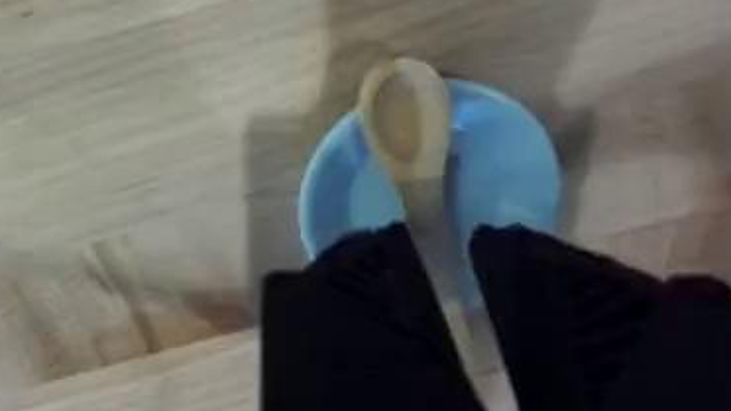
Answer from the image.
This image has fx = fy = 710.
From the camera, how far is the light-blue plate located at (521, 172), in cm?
22
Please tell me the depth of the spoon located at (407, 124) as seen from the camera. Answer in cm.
20
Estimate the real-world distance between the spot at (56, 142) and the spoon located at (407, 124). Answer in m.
0.10
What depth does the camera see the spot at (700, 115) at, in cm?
23
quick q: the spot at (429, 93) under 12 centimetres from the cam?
no
